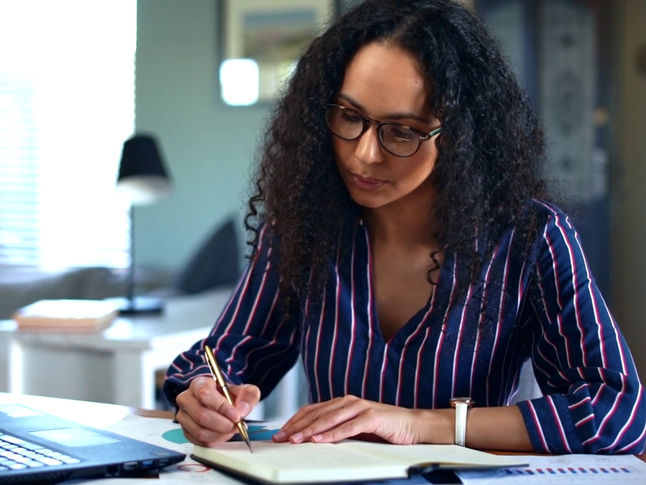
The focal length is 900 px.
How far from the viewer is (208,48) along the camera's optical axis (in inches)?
151

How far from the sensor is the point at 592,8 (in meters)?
3.90

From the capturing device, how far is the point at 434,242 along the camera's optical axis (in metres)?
1.40

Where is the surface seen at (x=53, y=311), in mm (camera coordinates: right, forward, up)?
(-725, 2419, -186)

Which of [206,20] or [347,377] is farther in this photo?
[206,20]

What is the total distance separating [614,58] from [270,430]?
330 cm

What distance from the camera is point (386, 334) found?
138cm

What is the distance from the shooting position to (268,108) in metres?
3.62

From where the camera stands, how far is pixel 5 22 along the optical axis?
432cm

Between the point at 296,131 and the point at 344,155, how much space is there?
5.3 inches

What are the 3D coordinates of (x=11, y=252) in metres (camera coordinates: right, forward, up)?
(-1.52, 4.38, -0.05)

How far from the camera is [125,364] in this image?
7.20ft

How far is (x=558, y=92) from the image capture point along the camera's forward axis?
391cm

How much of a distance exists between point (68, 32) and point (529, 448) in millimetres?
3570

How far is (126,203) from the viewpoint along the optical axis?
4.03m

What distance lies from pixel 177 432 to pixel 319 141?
0.51 metres

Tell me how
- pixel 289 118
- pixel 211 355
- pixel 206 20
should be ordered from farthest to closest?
1. pixel 206 20
2. pixel 289 118
3. pixel 211 355

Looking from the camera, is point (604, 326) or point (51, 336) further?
point (51, 336)

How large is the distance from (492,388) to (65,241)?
320 centimetres

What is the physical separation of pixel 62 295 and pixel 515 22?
7.12ft

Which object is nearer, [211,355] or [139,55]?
[211,355]

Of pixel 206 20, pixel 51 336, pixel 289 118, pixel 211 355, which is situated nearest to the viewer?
pixel 211 355

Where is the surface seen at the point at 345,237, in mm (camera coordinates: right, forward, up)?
(36, 1449, 8)
